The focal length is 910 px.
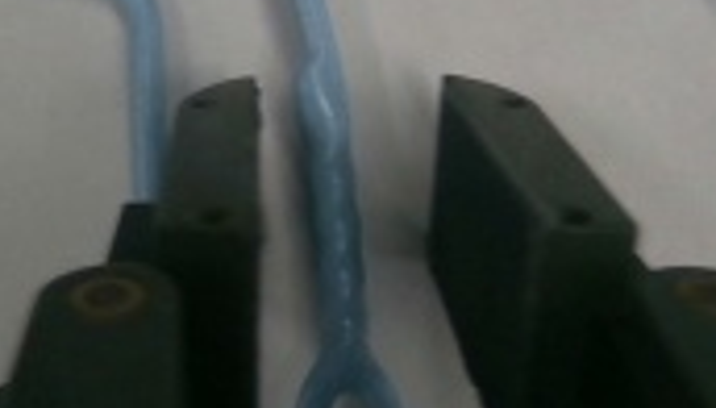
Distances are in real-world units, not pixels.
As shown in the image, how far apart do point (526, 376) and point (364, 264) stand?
4.2cm

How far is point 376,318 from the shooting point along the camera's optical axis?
114 millimetres

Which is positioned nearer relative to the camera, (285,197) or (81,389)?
(81,389)

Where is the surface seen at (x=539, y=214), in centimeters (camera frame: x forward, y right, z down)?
(7.1, 1.4, 0.1)

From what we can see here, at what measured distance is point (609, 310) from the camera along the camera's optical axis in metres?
0.073

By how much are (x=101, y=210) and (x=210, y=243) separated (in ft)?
0.154

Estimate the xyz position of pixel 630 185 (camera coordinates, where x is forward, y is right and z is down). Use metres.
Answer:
(0.117, 0.034, -0.003)

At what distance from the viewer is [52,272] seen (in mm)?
110

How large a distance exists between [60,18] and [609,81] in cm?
6.9

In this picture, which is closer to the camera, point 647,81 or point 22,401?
point 22,401

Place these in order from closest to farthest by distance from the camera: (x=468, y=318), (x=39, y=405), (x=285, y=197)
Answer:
(x=39, y=405), (x=468, y=318), (x=285, y=197)

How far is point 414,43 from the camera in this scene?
0.114 metres

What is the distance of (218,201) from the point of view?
71 millimetres

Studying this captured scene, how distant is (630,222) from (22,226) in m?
0.073

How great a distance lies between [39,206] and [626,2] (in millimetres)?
78

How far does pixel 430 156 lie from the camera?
114 mm

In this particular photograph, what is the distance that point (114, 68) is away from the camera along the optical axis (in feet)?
0.360

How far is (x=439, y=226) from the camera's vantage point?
9.8 centimetres

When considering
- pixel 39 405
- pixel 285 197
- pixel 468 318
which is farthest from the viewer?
pixel 285 197

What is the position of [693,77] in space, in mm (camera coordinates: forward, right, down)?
(117, 42, -16)

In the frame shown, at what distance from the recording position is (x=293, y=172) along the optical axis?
11.3 centimetres

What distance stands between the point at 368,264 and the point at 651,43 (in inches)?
1.78
